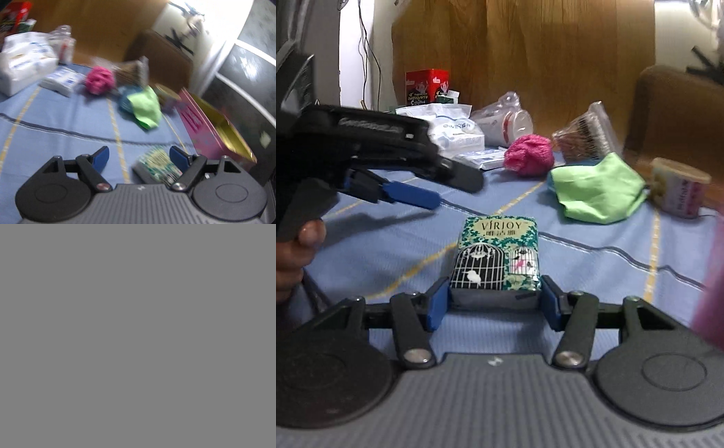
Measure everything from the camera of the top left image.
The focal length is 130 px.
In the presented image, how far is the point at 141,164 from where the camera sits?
151mm

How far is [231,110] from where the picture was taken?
558 millimetres

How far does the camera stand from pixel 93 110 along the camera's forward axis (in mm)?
214

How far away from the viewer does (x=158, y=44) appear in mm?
470

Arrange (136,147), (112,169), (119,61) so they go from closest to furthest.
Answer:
(112,169)
(136,147)
(119,61)

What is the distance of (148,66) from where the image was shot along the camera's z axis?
0.502 meters

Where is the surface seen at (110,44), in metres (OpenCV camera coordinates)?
(-0.118, -0.281, 0.422)

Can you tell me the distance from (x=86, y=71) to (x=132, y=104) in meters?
0.218

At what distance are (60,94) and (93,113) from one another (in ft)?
0.245

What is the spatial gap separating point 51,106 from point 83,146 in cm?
9.0

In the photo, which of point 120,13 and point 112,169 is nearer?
point 112,169

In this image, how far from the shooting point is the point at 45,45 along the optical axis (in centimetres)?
19.3

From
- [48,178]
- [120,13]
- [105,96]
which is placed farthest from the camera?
[120,13]

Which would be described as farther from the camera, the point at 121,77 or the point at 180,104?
the point at 180,104

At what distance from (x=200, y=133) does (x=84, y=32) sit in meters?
0.492

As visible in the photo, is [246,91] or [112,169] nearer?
[112,169]

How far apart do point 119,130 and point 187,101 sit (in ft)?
0.854

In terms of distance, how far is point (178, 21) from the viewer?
0.446 m

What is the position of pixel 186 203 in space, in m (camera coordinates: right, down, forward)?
(0.020, 0.038, 0.046)

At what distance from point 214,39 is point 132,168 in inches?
32.14

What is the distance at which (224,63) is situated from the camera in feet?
1.949

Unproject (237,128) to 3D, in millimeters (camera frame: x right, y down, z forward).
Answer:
(490, 54, 520)

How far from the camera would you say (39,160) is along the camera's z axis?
9.8 cm
